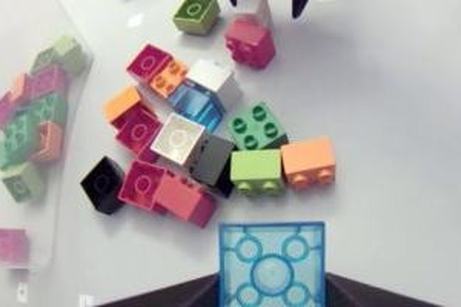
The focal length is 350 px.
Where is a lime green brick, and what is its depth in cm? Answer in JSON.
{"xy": [257, 166], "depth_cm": 21.5}
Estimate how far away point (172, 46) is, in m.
0.296
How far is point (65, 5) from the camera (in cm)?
36.1
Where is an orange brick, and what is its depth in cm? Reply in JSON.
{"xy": [308, 155], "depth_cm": 21.1}
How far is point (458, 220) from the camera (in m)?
0.215
